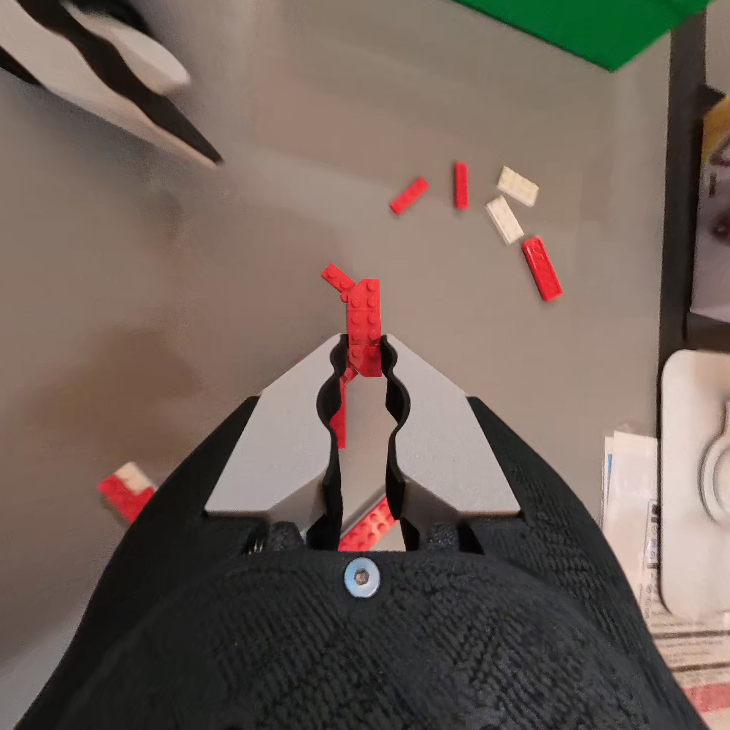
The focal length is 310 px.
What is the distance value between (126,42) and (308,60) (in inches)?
4.51

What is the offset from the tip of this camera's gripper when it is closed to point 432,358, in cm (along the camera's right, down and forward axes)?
(4.7, 0.9, 5.8)

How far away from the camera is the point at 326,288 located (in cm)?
19.4

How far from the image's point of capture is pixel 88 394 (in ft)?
0.521

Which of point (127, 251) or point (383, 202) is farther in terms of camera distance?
point (383, 202)

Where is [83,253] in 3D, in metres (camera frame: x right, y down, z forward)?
(-0.148, -0.059, 0.161)

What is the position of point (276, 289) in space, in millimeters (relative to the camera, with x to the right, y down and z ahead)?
(-53, -46, 186)

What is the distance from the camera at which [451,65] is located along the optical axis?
223mm

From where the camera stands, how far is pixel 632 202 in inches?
10.48

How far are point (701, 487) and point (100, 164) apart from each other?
0.498 m

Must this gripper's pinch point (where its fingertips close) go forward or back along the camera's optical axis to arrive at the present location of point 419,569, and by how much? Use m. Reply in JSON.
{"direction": "back", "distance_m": 0.102}

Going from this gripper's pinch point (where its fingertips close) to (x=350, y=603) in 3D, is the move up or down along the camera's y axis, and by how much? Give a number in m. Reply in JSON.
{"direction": "down", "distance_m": 0.050}

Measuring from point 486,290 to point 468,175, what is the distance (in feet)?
0.280

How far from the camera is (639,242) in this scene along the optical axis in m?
0.266

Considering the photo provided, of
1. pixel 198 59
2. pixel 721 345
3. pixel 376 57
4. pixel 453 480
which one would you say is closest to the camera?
pixel 453 480

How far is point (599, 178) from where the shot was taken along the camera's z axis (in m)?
0.257

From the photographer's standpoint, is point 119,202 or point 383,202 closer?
point 119,202

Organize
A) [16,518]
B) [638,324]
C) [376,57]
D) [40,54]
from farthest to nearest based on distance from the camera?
[638,324]
[376,57]
[16,518]
[40,54]

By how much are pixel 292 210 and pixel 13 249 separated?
141 mm

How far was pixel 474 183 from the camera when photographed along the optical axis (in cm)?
22.5

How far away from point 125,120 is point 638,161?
1.228 feet

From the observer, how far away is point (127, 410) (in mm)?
163

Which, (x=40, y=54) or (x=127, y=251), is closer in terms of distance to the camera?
(x=40, y=54)

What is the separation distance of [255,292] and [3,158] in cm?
13.4

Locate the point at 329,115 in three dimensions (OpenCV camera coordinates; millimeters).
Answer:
(-23, -161, 198)

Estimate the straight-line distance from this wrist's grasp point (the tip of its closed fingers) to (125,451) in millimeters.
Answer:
140

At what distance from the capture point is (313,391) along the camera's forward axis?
0.098 m
